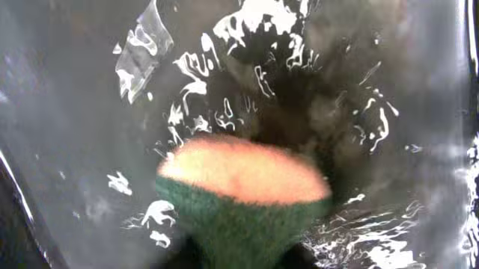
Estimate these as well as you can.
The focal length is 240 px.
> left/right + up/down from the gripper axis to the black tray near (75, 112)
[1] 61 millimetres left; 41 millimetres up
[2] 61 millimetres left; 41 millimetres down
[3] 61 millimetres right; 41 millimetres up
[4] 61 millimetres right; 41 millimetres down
[1] 61 millimetres left; 41 millimetres up
